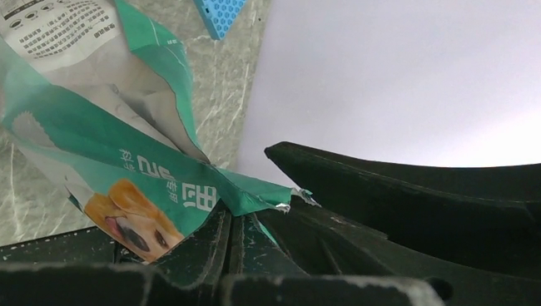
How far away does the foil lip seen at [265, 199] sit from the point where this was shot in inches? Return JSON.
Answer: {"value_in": 5.6}
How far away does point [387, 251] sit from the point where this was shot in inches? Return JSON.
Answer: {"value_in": 5.2}
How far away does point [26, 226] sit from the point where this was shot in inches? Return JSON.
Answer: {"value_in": 16.0}
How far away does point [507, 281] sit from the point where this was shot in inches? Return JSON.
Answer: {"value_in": 4.7}
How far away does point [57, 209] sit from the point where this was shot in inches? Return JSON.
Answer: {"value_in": 17.4}
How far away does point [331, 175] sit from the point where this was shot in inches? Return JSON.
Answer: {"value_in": 6.5}
